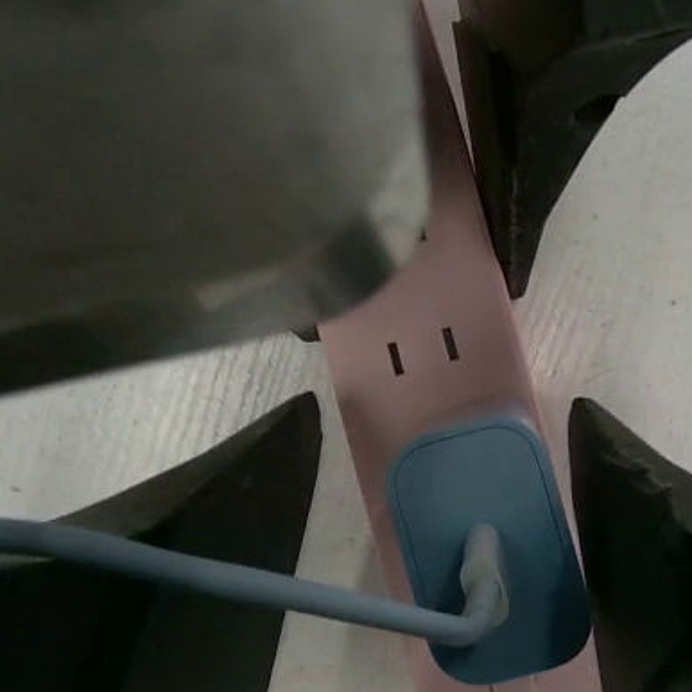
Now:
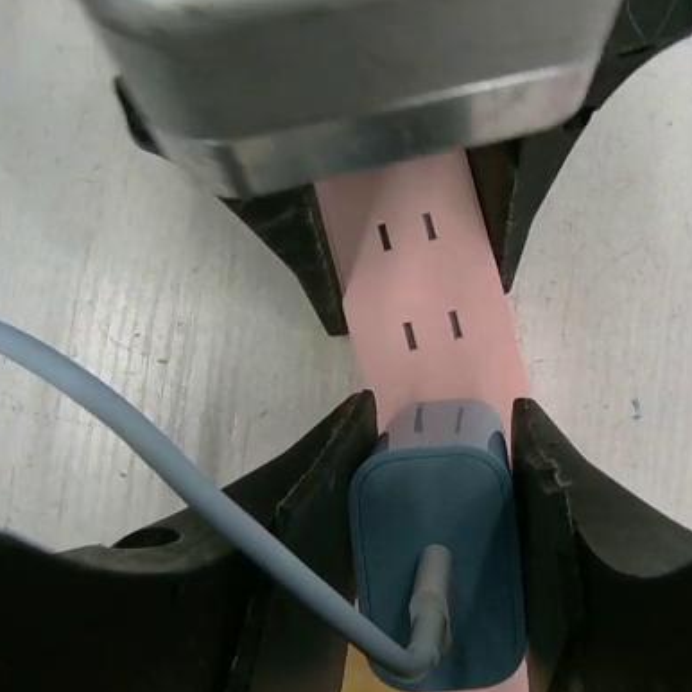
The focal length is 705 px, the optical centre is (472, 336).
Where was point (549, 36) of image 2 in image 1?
moved
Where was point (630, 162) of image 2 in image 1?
[610, 342]
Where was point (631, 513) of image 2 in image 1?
on the gripper
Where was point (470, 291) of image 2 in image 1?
moved
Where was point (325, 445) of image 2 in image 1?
on the gripper
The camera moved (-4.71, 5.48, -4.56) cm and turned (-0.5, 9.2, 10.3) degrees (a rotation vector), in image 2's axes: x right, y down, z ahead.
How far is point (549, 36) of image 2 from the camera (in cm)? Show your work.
Same point in image 1: it moved, so can't triangulate
Depth ~ 5.7 cm
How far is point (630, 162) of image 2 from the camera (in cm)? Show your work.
Same point in image 1: (610, 342)
Lens distortion: small
Without the rotation = (610, 342) rotated by (0.5, -9.2, -10.3) degrees = (494, 322)
Shift in y = 322 - 162 = 160 px
Pixels from centre = 322 - 336 = -14 px
Depth = (focal length * move down - pixels from centre * move ahead) / shift = (705 * 5.48 - (-14) * (-4.56)) / 160 = (3863.4 - 63.84) / 160 = 3799.56 / 160 = 23.7 cm
